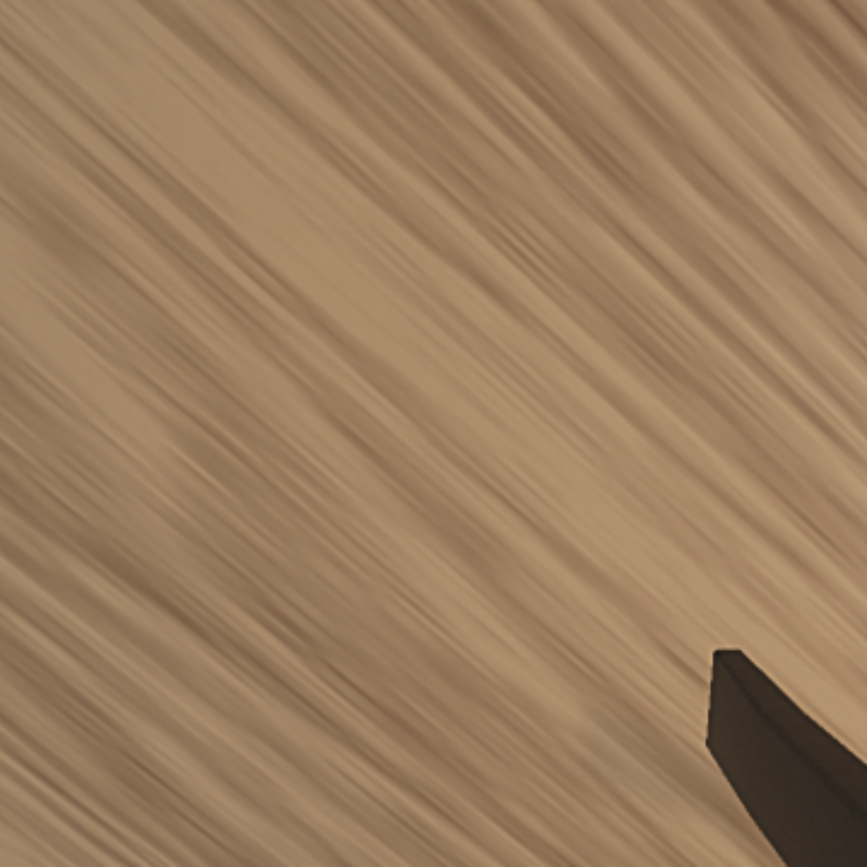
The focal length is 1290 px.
<question>Is the point at 261,699 left or right of the robot hand?</question>
<answer>left</answer>
<question>Would moving the gripper 0.05 m in its pointing direction leave it still before the point at 388,617? (yes/no)</question>
<answer>yes</answer>
<question>Give the along-axis distance from the fingertip plane to the point at 261,699. Measure in meters. Round it. Just the number.</question>
<answer>0.09</answer>
